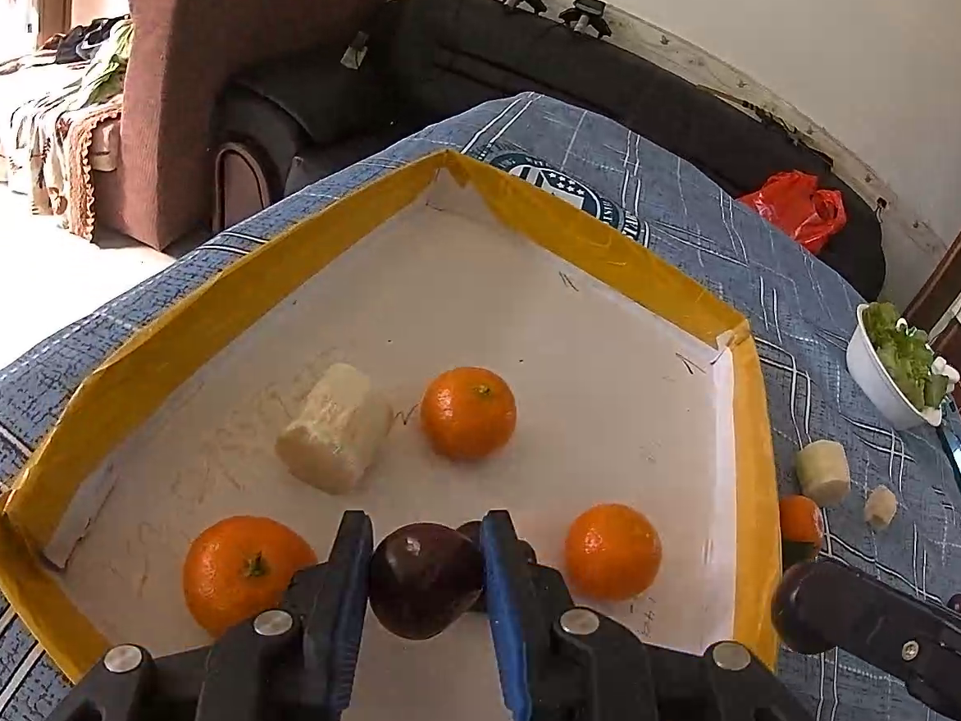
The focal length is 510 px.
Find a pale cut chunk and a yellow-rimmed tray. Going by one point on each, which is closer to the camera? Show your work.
Pale cut chunk: pixel (334, 429), depth ≈ 15.2 cm
Yellow-rimmed tray: pixel (749, 433), depth ≈ 21.8 cm
Depths: 15.2 < 21.8
Answer: pale cut chunk
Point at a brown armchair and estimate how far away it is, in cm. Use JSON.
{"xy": [230, 64], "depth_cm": 102.0}
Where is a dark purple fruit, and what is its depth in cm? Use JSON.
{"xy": [421, 584], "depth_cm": 10.6}
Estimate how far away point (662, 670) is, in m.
0.069
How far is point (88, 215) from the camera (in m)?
1.199
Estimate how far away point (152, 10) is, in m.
0.774
